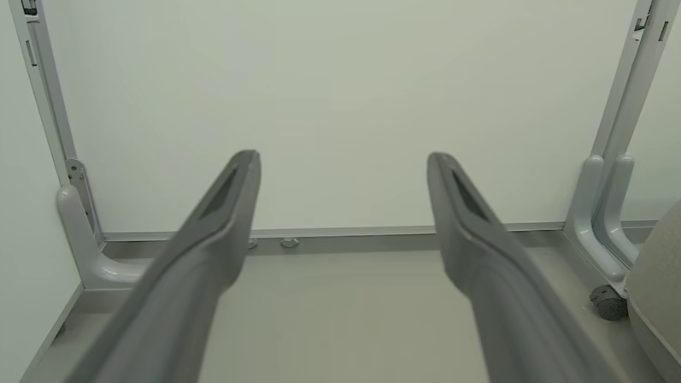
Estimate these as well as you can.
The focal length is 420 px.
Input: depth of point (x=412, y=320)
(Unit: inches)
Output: 29.0 in
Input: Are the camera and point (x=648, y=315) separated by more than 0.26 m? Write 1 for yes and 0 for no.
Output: 1
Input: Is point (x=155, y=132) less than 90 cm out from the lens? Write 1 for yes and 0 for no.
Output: 1
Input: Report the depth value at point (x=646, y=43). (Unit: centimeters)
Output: 68.4 cm
